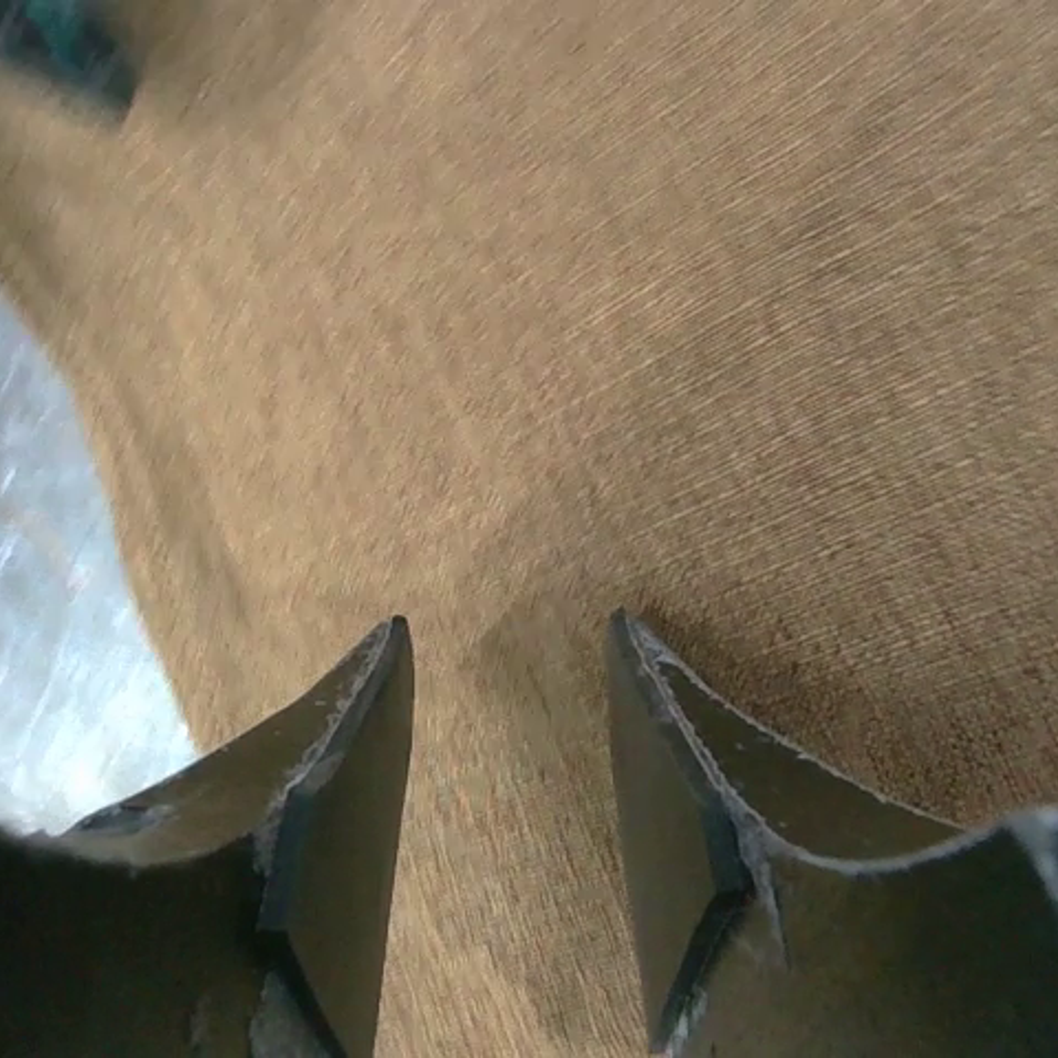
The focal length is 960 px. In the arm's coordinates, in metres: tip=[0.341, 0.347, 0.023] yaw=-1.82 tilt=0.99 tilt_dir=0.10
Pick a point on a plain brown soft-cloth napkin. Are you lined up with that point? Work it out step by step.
Plain brown soft-cloth napkin: pixel (871, 331)
Going straight down, the gripper lands at: (543, 633)
Gap right in the image ≈ 0.052 m
Gap up in the image ≈ 0.045 m
Image right, in the arm's axes = (cos(yaw), sin(yaw)) = (cos(-1.82), sin(-1.82)) = (-0.247, -0.969)
Image up, in the arm's axes = (-sin(yaw), cos(yaw)) = (0.969, -0.247)
Move = gap right × image right + gap up × image up = 0.052 × (-0.247, -0.969) + 0.045 × (0.969, -0.247) = (0.031, -0.062) m
Target = tip + move = (0.341, 0.347) + (0.031, -0.062) = (0.372, 0.285) m
Distance to move = √(0.031² + (-0.062)²) = 0.069 m
Lined up (within 0.02 m)? 0.069 ≥ 0.02, so no
